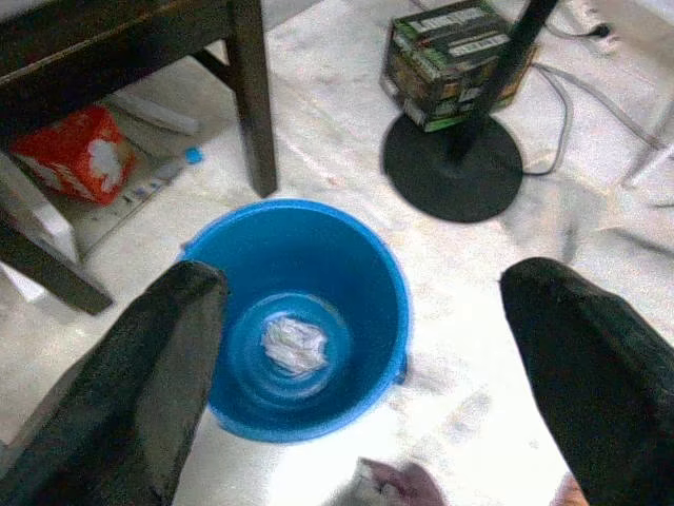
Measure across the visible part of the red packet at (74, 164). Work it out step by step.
True size: about 14.6 cm
Endpoints: (45, 181), (123, 138)
Size in the image = sqrt((123 - 45)^2 + (181 - 138)^2) = 89 px
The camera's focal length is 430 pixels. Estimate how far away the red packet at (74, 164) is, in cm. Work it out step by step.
Depth = focal length * true size / size in the image = 430 * 14.6 / 89 = 70.5 cm
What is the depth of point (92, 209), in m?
0.765
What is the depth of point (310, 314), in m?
0.722
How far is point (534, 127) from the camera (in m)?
0.926
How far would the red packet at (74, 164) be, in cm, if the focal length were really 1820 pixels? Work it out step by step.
Depth = focal length * true size / size in the image = 1820 * 14.6 / 89 = 298.6 cm
